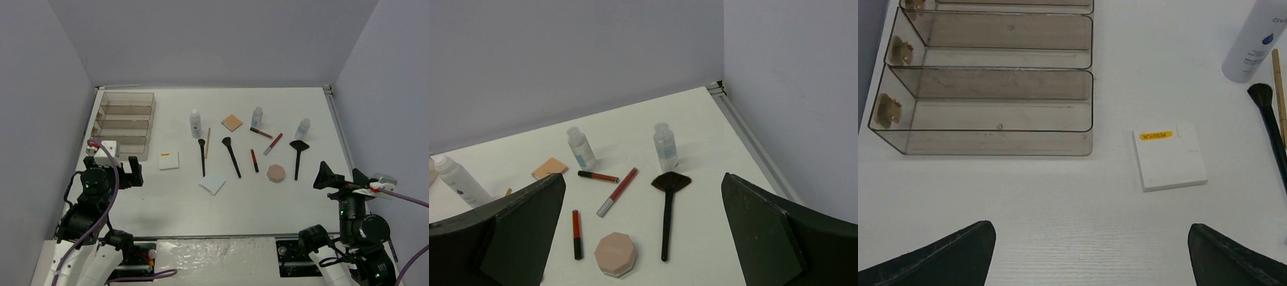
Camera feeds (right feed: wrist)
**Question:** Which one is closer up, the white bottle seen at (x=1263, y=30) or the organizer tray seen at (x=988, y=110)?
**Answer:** The white bottle

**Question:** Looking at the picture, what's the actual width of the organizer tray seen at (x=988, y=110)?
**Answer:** Approx. 95 mm

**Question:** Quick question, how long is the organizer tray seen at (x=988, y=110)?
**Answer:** Approx. 237 mm

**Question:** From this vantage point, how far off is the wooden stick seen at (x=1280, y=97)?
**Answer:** Approx. 422 mm

